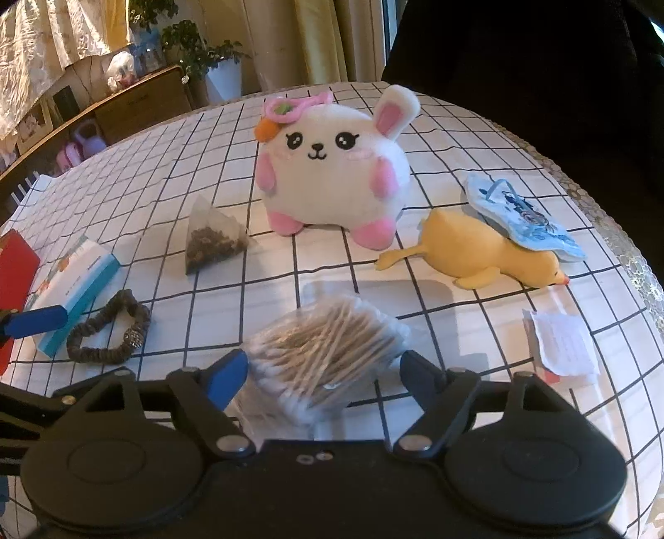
For this image, determine the depth of the surface at (476, 190). No need to be exact. -> 21 cm.
For this image, determine the depth of the surface at (521, 229). No need to be exact. -> 18 cm.
For this image, determine the depth of the surface at (130, 405). No need to be exact. -> 6 cm.
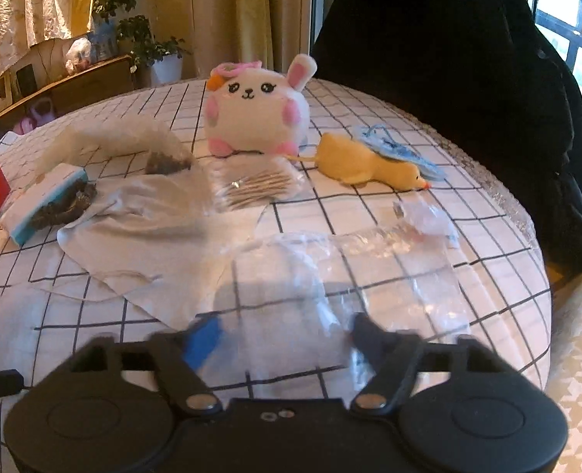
For this image, determine the depth of the surface at (97, 272). No need to be exact. -> 19 cm.
For this image, determine the depth of the surface at (56, 174). No need to be exact. -> 26 cm.
For this image, determine the depth of the surface at (109, 66). No need to be exact. -> 118 cm.
